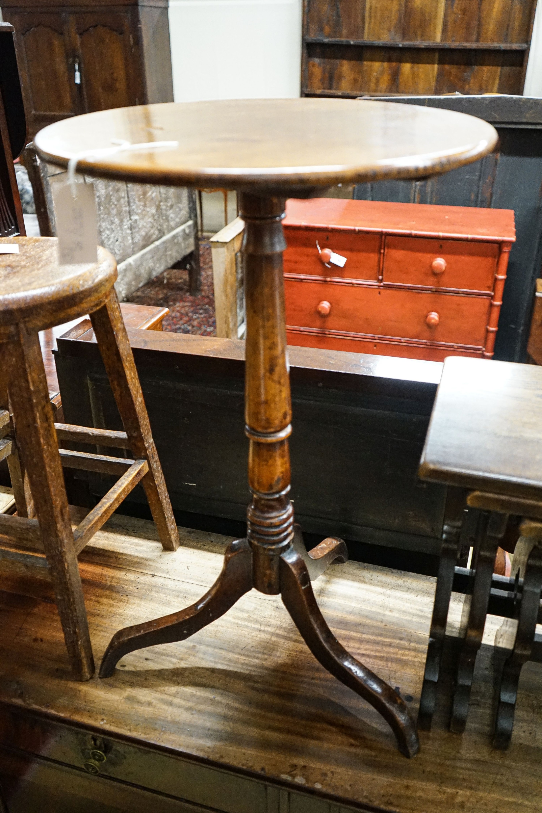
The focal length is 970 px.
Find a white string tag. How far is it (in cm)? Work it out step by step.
Pixel: (84, 204)
Edges: (59, 261), (119, 139)
Size in the image = sqrt((119 - 59)^2 + (261 - 139)^2) = 136 px
Physical size: about 13.7 cm
Distance = focal length * physical size / size in the image = 970 * 13.7 / 136 = 97.7 cm
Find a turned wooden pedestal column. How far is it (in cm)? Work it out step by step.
Pixel: (266, 389)
Edges: (262, 197), (272, 591)
Size in the image = sqrt((272 - 262)^2 + (591 - 197)^2) = 394 px
Physical size: about 43.2 cm
Distance = focal length * physical size / size in the image = 970 * 43.2 / 394 = 106.4 cm
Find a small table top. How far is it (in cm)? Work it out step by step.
Pixel: (269, 144)
Edges: (38, 144), (496, 137)
Size in the image = sqrt((496 - 38)^2 + (144 - 137)^2) = 458 px
Physical size: about 44.3 cm
Distance = focal length * physical size / size in the image = 970 * 44.3 / 458 = 93.8 cm
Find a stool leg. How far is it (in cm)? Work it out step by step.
Pixel: (134, 413)
Edges: (110, 293), (173, 549)
Size in the image = sqrt((173 - 110)^2 + (549 - 293)^2) = 264 px
Physical size: about 34.8 cm
Distance = focal length * physical size / size in the image = 970 * 34.8 / 264 = 127.9 cm
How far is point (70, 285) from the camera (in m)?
1.072
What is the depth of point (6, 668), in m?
1.257
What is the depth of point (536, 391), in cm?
107.5
